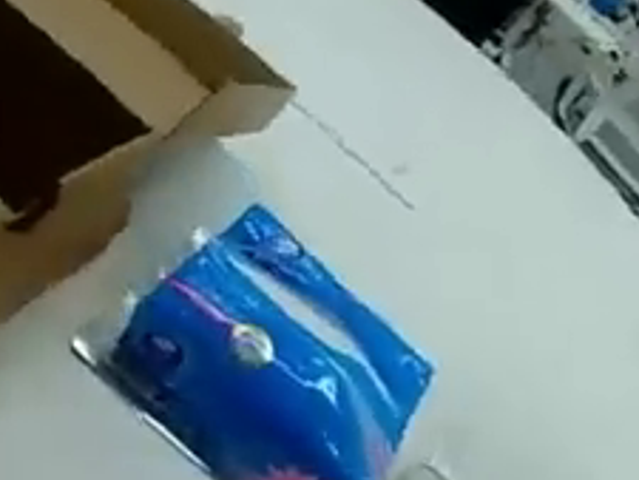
| width (the blue tissue pack at (x=291, y=418)) (cm) | 12.9 |
| the blue tissue pack at (x=291, y=418) depth value (cm) | 24.6 |
